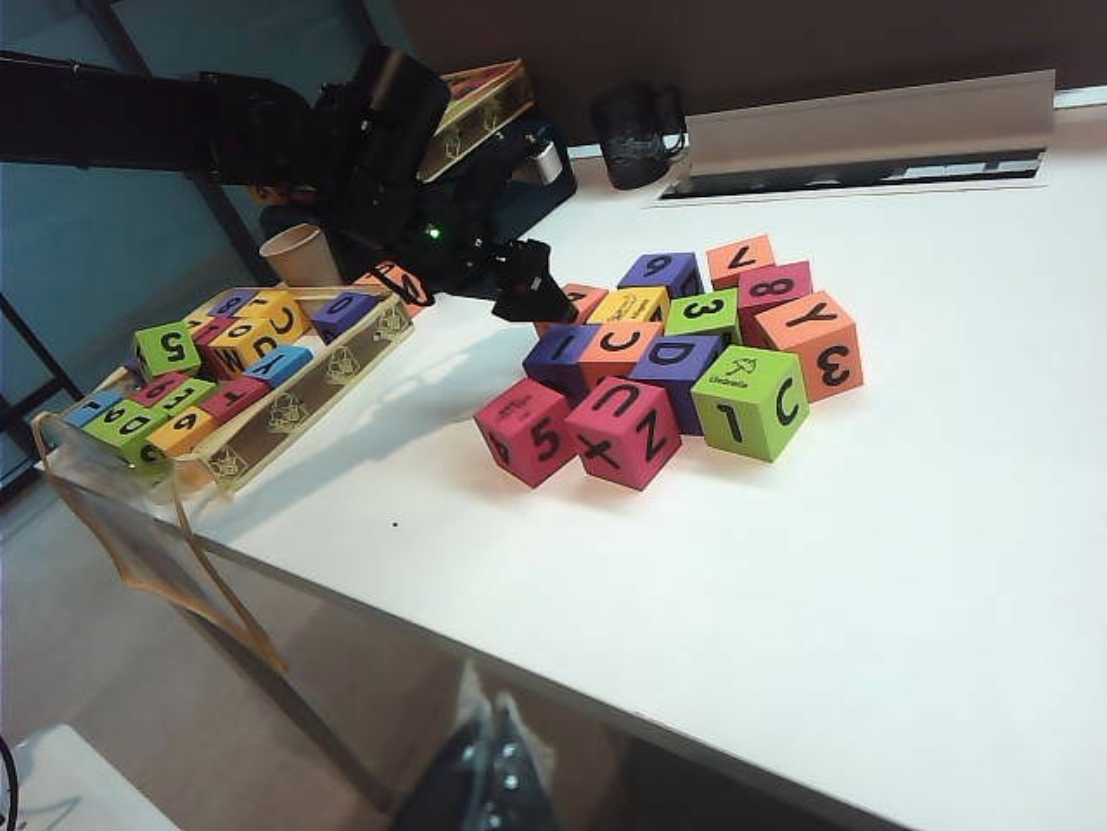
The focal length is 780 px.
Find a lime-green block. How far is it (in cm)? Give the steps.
Pixel: (751, 397)
Endpoints: (693, 394), (808, 411)
Span in pixels = √((808 - 693)² + (411 - 394)²) = 116 px
Physical span ≈ 7.8 cm
Distance = focal length · physical span / span in pixels = 780 · 7.8 / 116 = 52.4 cm
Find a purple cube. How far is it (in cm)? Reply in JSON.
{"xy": [675, 362], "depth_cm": 53.7}
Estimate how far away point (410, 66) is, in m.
0.49
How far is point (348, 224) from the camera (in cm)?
50.6
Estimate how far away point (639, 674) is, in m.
0.41
